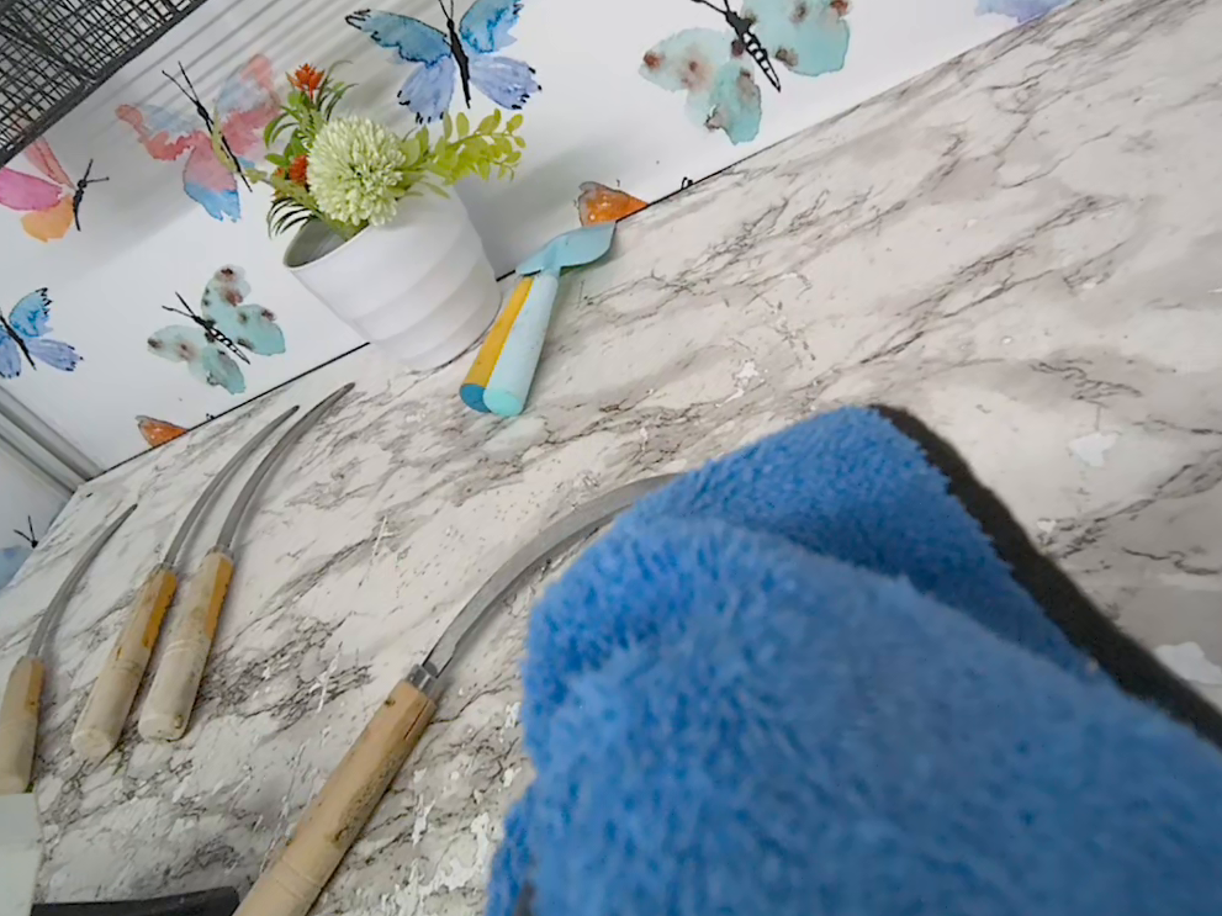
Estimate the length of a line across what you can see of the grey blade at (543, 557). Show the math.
Real span ≈ 13.1 cm
Edge pixels: (421, 663), (635, 479)
Span in pixels = √((635 − 421)² + (663 − 479)²) = 282 px
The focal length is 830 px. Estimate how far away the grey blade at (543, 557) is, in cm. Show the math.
Depth = focal length × real span / span in pixels = 830 × 13.1 / 282 = 38.6 cm
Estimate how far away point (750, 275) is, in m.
0.478
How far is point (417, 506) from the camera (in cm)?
49.7
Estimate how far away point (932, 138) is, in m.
0.473
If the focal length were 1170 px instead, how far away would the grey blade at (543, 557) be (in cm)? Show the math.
Depth = focal length × real span / span in pixels = 1170 × 13.1 / 282 = 54.4 cm
